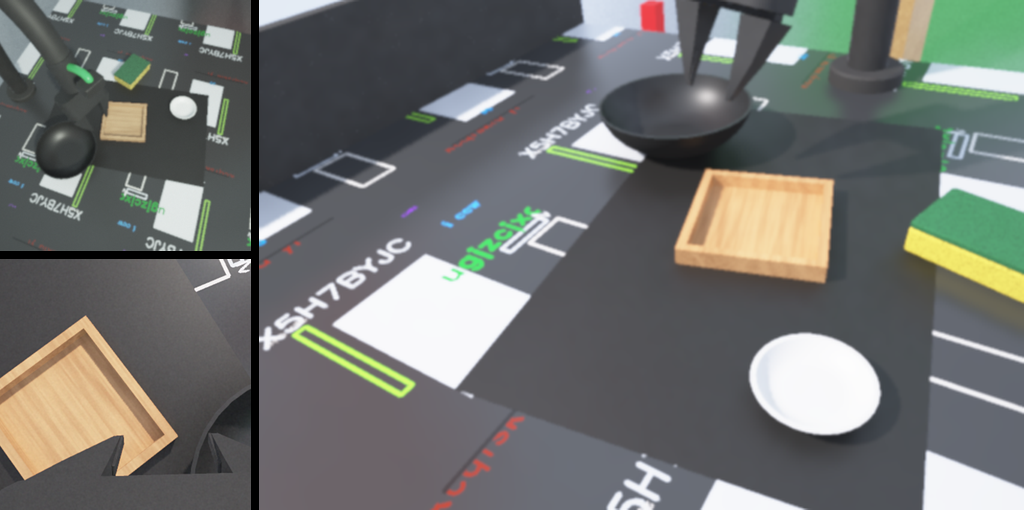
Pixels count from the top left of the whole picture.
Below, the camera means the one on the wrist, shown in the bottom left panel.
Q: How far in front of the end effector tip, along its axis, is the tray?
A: 3.8 inches
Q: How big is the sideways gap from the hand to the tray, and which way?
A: 3.2 inches to the left
